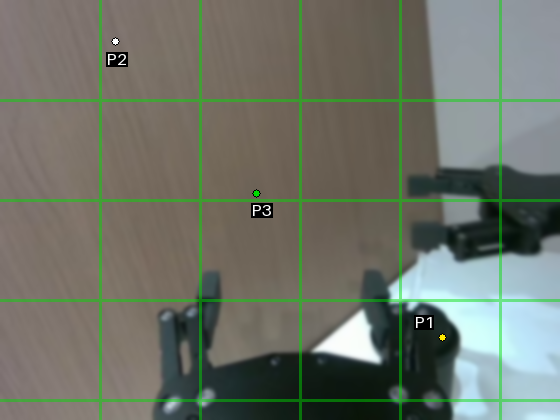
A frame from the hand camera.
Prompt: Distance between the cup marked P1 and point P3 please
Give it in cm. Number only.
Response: 25.3

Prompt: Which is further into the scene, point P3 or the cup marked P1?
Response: point P3

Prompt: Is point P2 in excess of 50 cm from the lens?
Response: Nope

